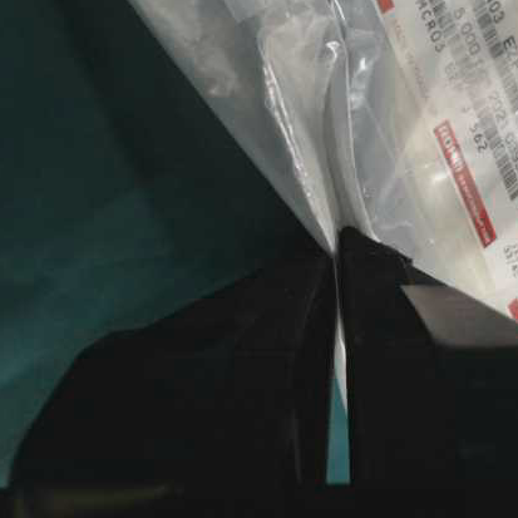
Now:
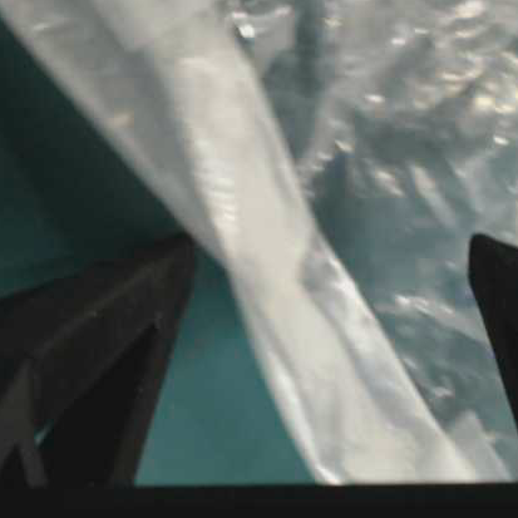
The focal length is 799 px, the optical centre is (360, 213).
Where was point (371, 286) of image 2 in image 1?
hidden
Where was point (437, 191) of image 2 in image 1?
out of view
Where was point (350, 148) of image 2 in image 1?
hidden
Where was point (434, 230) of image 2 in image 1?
hidden
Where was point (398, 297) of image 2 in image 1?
hidden
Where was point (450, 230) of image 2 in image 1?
out of view
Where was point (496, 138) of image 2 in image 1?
out of view
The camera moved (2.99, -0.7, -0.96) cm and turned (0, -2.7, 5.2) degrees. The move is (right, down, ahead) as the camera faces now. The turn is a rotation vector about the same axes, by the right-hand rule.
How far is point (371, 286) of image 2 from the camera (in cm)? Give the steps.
In image 1: hidden, so can't triangulate
Estimated depth ≈ 20.7 cm
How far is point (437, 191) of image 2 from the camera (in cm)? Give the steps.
In image 1: out of view, so can't triangulate
Estimated depth ≈ 21.6 cm
